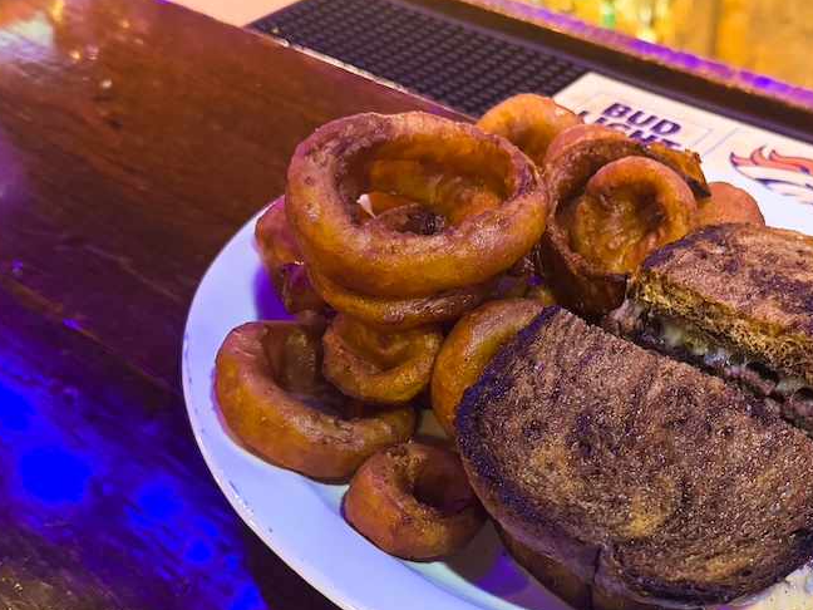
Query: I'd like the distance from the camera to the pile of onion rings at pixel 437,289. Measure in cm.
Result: 42.1 centimeters
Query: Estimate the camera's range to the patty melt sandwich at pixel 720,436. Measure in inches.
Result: 15.7 inches
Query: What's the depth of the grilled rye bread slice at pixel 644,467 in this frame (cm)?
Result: 39.8 centimeters
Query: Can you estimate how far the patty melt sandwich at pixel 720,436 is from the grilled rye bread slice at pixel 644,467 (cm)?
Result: 2.7 centimeters
